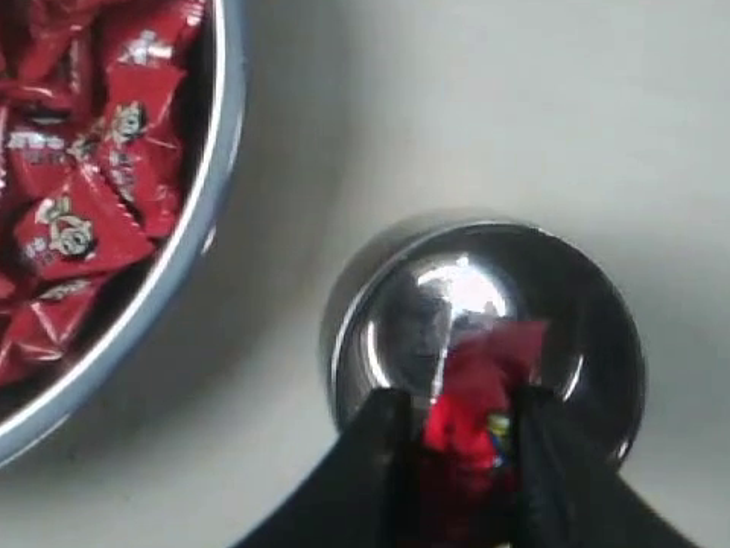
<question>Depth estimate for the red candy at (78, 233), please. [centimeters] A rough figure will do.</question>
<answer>19 centimeters or so.</answer>
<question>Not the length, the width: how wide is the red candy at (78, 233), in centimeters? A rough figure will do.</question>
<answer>Somewhere near 3 centimeters.</answer>
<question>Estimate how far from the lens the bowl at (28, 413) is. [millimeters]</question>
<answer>176 millimeters from the camera.</answer>
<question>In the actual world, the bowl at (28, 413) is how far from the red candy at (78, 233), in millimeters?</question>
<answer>It comes to 45 millimeters.</answer>
